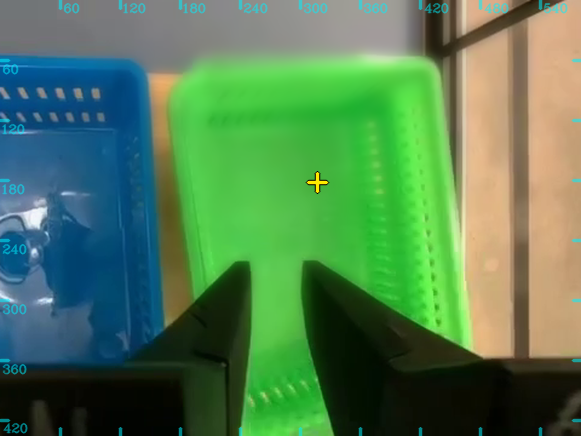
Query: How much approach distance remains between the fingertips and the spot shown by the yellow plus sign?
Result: 134 millimeters along the approach axis.
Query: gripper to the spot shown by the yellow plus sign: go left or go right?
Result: Right, judging by the image.
